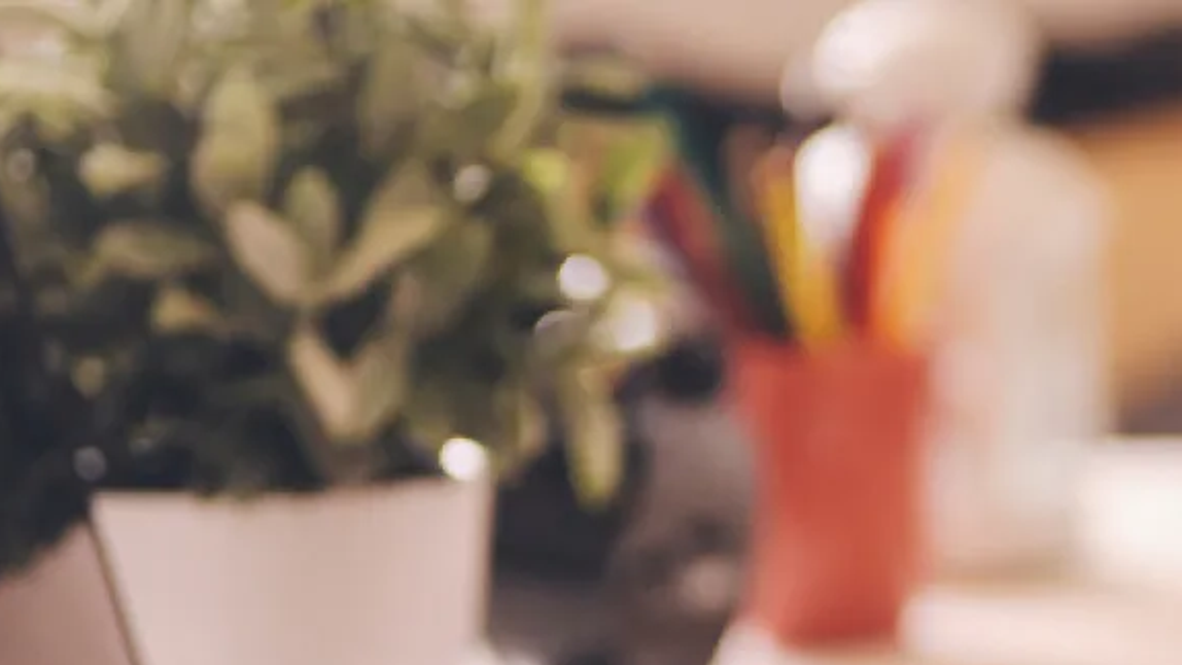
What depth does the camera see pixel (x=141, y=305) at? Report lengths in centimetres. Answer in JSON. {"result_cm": 86.4}
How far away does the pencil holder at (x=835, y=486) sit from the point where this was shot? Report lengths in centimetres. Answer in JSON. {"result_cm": 117.6}
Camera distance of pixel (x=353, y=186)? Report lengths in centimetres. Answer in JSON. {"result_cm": 87.5}
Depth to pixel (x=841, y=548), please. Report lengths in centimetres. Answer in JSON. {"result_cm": 118.6}
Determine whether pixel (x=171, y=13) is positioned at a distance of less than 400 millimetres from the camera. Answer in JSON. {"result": false}
